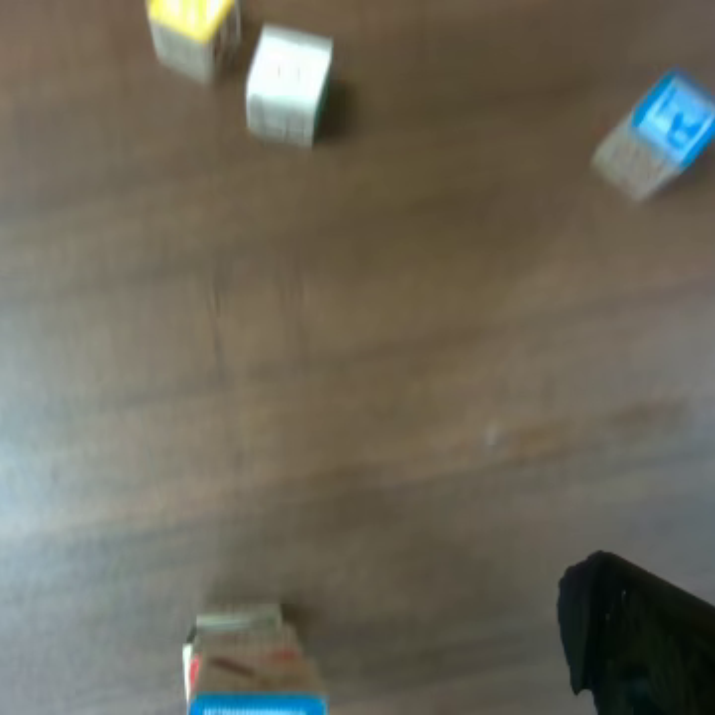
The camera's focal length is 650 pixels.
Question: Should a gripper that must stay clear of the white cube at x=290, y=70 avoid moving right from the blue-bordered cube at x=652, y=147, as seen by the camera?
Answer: no

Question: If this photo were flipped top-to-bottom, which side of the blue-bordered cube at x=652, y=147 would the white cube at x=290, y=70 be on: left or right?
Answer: left

